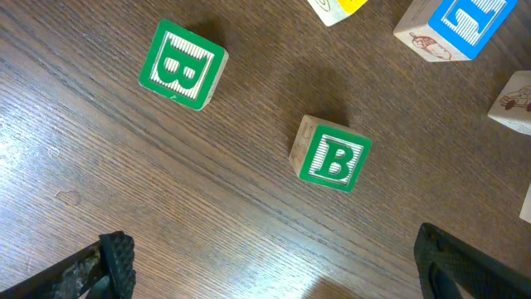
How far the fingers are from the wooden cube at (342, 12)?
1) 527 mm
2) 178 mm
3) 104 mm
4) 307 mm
3) 104 mm
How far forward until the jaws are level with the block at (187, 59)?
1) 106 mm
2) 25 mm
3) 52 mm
3) 52 mm
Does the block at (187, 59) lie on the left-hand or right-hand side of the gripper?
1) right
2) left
2) left
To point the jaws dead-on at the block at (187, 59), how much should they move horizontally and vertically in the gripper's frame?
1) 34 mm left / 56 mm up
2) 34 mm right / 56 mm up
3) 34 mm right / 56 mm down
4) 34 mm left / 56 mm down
1) 34 mm left / 56 mm up
